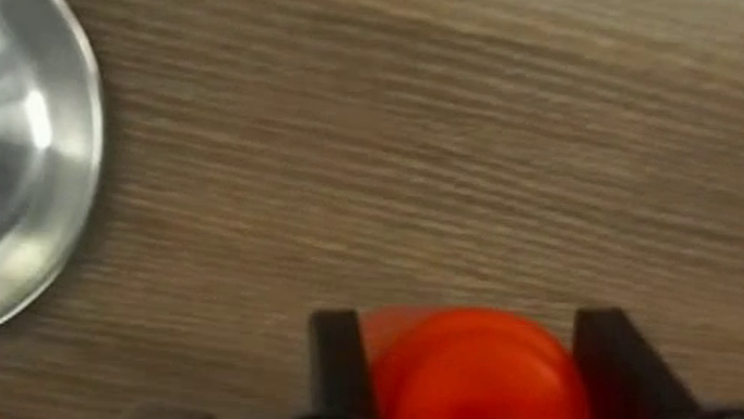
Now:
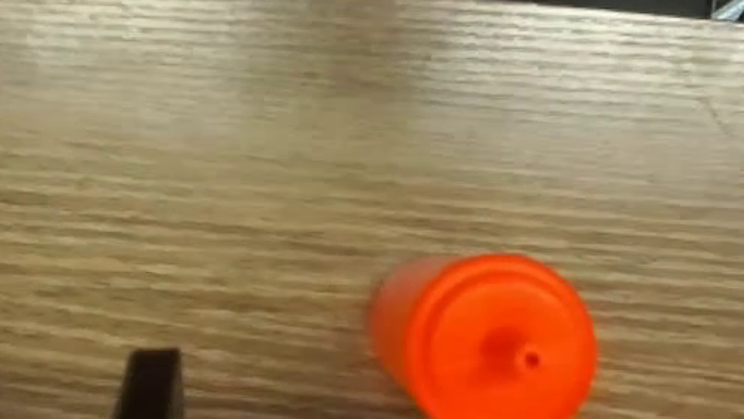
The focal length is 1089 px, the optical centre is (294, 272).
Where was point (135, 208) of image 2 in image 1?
out of view
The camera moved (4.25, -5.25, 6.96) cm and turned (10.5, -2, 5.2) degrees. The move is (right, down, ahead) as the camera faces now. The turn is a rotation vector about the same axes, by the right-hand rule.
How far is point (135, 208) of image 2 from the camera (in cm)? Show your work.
Match in image 1: out of view, so can't triangulate
Estimated depth ≈ 29.1 cm
